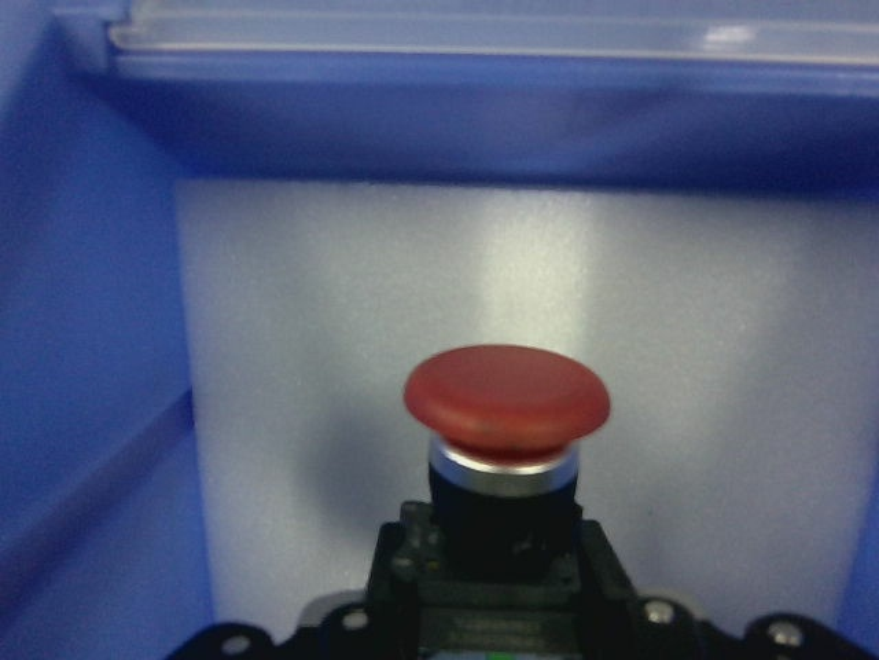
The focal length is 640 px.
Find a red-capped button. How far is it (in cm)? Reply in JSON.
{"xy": [504, 404], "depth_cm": 12.5}
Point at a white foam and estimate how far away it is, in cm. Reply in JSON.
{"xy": [724, 315], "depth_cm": 15.4}
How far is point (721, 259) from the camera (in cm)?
15.1
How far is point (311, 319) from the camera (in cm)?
15.9
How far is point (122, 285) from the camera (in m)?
0.129
